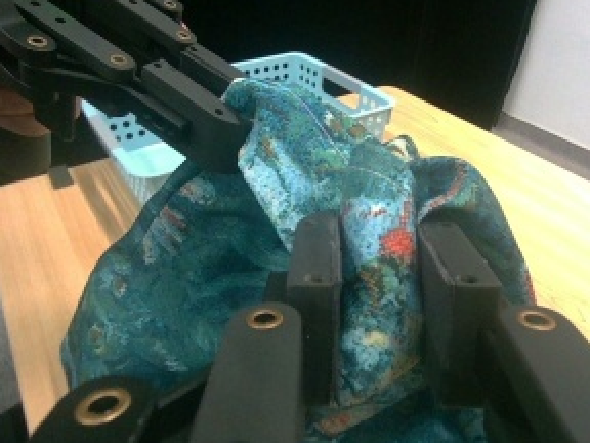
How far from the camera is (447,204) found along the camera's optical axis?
0.10 m

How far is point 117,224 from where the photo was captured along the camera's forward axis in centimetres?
46.2

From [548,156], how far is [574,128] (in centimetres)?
14.7

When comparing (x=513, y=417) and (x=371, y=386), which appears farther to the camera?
(x=371, y=386)

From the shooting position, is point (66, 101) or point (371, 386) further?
point (66, 101)

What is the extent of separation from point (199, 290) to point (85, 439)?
95mm

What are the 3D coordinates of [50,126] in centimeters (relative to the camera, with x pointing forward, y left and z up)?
(16.9, 8.8, 3.4)

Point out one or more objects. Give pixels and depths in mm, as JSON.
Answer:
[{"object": "cloth", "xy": [187, 255], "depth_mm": 147}]

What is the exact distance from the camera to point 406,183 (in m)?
0.10

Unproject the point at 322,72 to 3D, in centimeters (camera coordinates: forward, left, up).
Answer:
(58.7, -3.8, 19.6)

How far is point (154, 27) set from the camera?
16.9cm

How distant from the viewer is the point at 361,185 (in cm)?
9.9

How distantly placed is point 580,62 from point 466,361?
1905 millimetres

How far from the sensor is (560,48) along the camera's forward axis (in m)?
1.58

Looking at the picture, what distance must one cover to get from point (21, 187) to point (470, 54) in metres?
1.63

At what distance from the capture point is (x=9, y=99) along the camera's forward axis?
177 millimetres

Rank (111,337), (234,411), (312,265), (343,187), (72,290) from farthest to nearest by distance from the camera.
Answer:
(72,290)
(111,337)
(343,187)
(312,265)
(234,411)

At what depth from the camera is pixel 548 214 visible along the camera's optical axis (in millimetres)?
463
